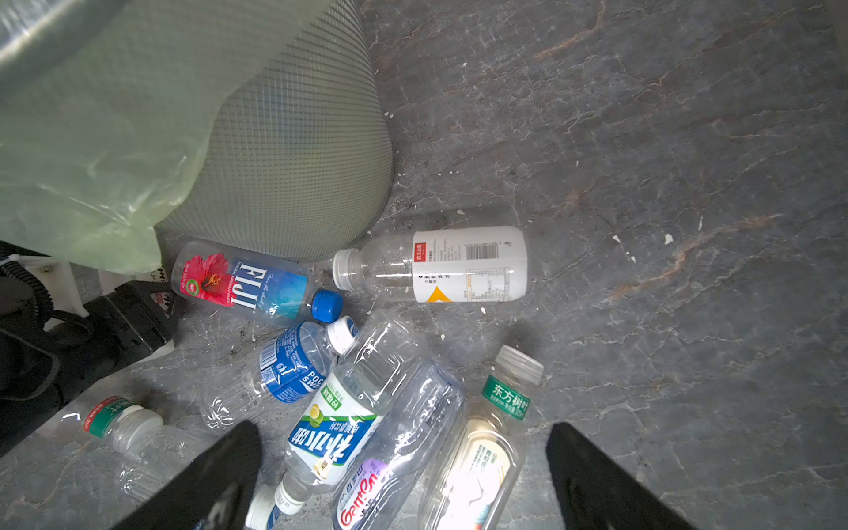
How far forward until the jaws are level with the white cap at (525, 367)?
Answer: 137 mm.
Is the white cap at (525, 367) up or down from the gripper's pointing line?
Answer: Down.
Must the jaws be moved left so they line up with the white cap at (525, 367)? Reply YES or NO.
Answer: NO.
